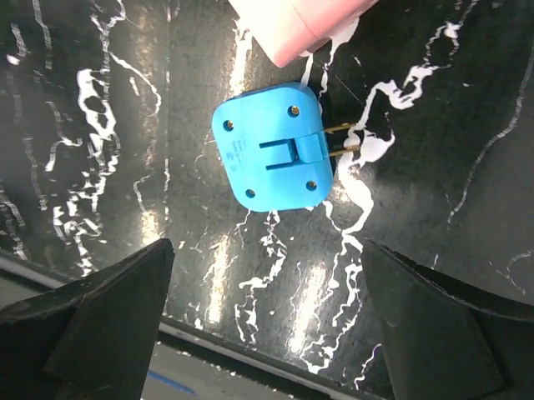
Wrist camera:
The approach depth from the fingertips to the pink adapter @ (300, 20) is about 1.0 inches.
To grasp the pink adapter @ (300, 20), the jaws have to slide right.
